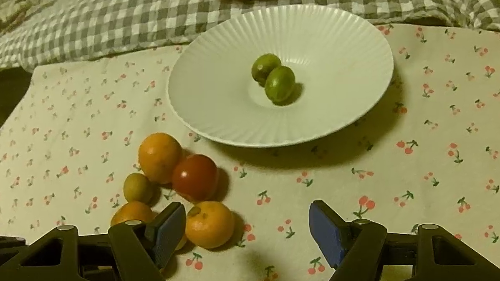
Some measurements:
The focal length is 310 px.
**For a 5.8 centimeters opening, is the red tomato narrow enough? Yes or no?**
Yes

**How far away from the viewer does the red tomato sit? Reply in plain English.**
Looks like 23 centimeters.

**Tell me the distance from the viewpoint to the cherry-print cloth. Reply in plain English.**
The cherry-print cloth sits about 21 centimeters away.

